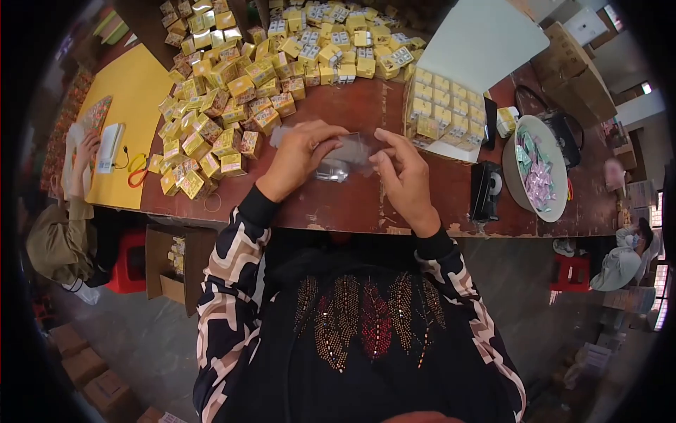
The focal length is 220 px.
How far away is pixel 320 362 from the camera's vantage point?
0.185 metres

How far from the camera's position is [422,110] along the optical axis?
416 millimetres

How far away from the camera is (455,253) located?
0.349m

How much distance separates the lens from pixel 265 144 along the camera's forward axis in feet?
1.501

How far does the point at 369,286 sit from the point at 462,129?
1.331 feet

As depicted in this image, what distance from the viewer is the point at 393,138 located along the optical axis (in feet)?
1.002

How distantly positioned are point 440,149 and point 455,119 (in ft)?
0.304

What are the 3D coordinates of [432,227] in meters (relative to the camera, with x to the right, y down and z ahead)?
(0.135, 0.025, 0.331)

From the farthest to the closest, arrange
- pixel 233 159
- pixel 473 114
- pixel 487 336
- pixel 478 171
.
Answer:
pixel 478 171 → pixel 473 114 → pixel 233 159 → pixel 487 336

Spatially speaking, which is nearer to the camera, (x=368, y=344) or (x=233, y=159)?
(x=368, y=344)

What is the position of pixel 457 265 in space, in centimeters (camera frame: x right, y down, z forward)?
(19.6, 9.8, 34.8)

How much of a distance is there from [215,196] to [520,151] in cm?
84.1

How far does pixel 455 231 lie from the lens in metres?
0.497

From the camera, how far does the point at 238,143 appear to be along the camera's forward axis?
39.2 centimetres

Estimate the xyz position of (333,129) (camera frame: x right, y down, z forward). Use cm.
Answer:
(-2.3, -12.3, 31.1)

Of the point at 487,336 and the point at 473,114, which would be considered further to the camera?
the point at 473,114

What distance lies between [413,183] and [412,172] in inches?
0.64

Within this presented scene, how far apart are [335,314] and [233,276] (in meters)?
0.187

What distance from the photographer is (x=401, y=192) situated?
0.300 metres

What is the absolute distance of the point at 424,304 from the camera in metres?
0.249

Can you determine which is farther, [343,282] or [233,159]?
[233,159]

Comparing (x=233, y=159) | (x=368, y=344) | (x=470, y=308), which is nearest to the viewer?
(x=368, y=344)

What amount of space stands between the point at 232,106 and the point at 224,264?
1.027ft
